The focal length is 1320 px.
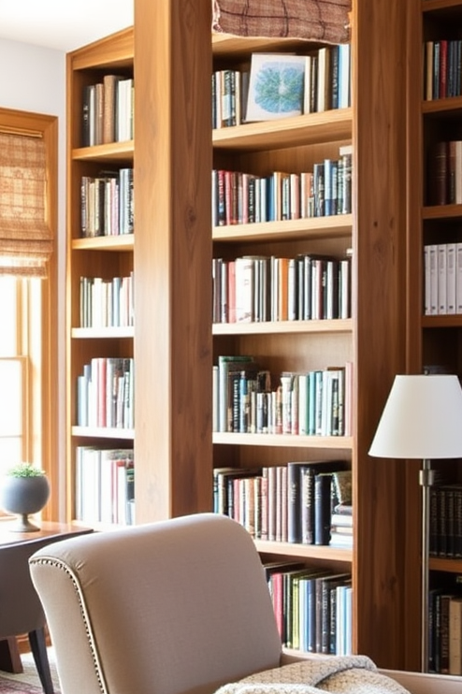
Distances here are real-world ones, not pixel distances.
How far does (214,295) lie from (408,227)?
2.50 ft

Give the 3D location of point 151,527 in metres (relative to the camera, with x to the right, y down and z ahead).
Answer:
(-0.18, 0.41, 3.00)

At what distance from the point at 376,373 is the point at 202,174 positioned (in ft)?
3.28

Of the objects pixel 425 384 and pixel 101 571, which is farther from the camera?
pixel 425 384

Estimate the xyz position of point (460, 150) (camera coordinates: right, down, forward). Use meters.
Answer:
(0.78, -0.67, 4.54)

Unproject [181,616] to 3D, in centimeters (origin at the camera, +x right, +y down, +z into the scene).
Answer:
(-11, 59, 288)

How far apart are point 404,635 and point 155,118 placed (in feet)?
6.61

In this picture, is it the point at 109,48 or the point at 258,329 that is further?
the point at 109,48

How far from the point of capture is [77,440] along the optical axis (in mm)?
5862

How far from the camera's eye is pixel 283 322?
15.1ft

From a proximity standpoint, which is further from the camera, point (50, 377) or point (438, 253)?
point (50, 377)

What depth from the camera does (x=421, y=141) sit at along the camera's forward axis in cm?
457

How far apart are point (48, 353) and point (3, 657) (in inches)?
59.9

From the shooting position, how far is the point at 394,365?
4512 mm

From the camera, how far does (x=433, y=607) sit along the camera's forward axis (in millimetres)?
4557

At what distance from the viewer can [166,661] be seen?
281cm

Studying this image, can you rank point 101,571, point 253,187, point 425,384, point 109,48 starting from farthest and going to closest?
point 109,48, point 253,187, point 425,384, point 101,571

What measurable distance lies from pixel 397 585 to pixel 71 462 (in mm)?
1808

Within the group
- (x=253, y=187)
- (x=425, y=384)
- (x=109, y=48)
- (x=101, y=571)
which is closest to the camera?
(x=101, y=571)

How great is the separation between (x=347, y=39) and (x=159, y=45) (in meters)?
0.77

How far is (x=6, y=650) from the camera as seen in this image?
525 cm

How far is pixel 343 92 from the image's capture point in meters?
4.51

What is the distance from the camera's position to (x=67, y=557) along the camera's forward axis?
278 centimetres
